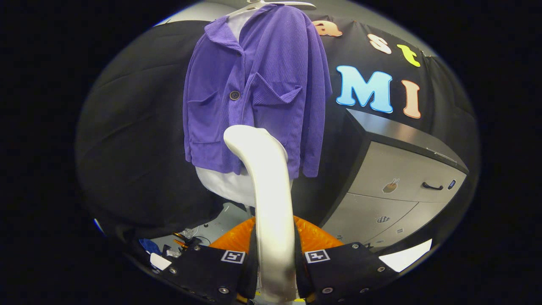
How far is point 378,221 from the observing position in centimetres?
30.5

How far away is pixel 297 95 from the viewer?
0.796 feet

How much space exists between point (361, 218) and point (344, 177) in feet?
0.611

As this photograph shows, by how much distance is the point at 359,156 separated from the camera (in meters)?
0.239

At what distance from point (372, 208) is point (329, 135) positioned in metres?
0.578

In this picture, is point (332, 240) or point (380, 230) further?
point (380, 230)

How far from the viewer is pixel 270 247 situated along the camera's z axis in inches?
3.29

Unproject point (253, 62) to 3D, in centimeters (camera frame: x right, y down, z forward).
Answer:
(-4.4, -21.5, 20.9)

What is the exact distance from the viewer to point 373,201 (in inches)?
10.87

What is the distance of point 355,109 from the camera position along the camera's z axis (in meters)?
0.656

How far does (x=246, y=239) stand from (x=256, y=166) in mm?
73

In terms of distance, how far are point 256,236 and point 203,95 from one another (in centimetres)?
36.5

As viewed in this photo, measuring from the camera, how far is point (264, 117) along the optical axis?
0.267 meters

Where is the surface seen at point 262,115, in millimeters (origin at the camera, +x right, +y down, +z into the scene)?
(-26, -97, 265)

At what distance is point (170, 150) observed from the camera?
2.410 feet

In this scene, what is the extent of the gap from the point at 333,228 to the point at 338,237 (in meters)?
0.102

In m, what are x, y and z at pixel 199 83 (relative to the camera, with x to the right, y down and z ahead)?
(-0.202, -0.226, 0.276)

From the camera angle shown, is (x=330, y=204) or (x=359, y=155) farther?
(x=330, y=204)

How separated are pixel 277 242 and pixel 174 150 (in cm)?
96.8

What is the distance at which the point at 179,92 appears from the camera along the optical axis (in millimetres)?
628

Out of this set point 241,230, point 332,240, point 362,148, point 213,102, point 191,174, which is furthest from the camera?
point 191,174

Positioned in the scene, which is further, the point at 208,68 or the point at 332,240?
the point at 208,68

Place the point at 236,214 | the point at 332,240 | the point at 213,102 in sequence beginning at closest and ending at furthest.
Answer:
the point at 332,240 → the point at 213,102 → the point at 236,214
